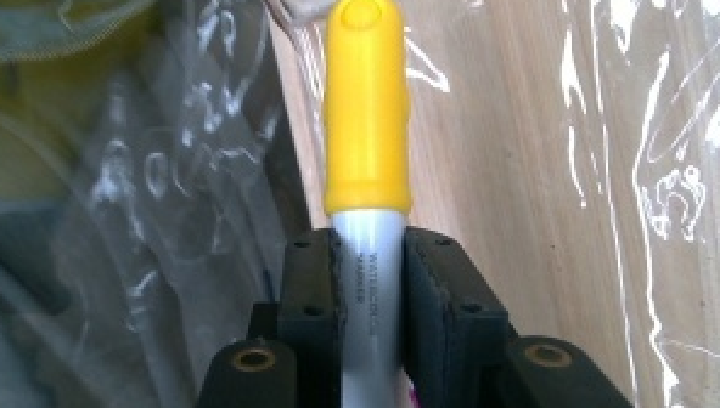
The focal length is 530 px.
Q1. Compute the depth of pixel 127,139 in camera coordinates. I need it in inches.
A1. roughly 9.8 inches

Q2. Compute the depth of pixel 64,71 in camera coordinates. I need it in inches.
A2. roughly 9.9 inches

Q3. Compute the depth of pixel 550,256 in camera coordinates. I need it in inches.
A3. roughly 7.6 inches

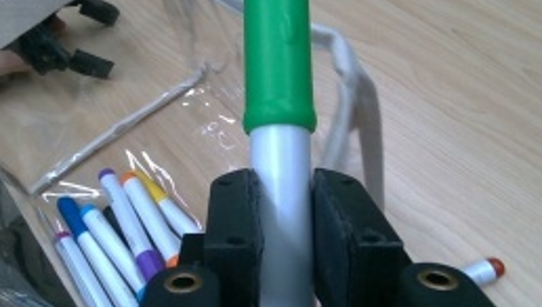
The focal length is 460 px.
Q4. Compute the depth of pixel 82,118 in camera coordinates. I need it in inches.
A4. roughly 17.2 inches

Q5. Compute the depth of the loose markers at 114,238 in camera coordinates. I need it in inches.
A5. roughly 13.5 inches

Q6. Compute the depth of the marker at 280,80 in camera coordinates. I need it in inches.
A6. roughly 4.6 inches

